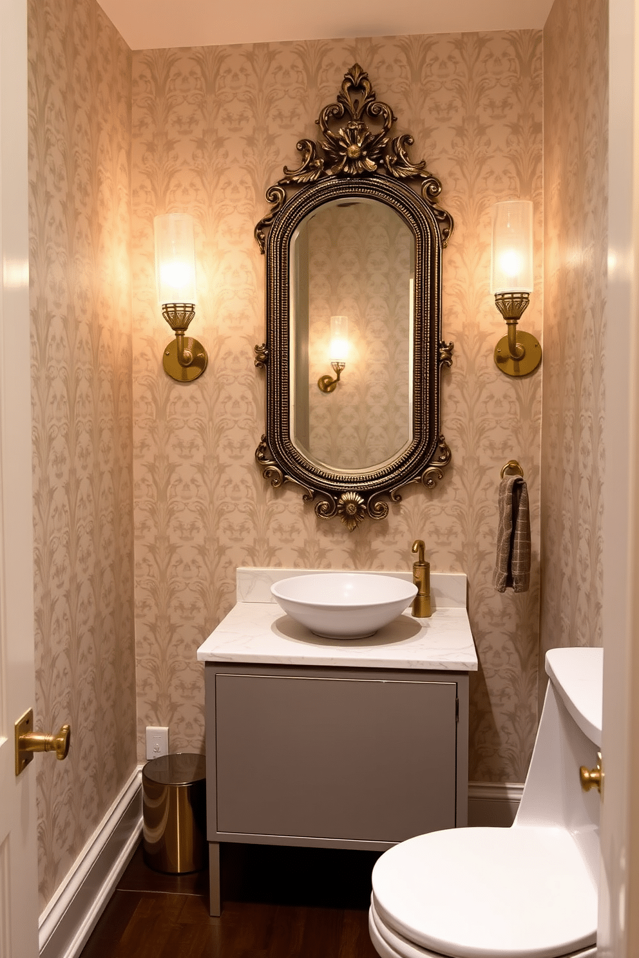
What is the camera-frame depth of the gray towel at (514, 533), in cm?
239.5
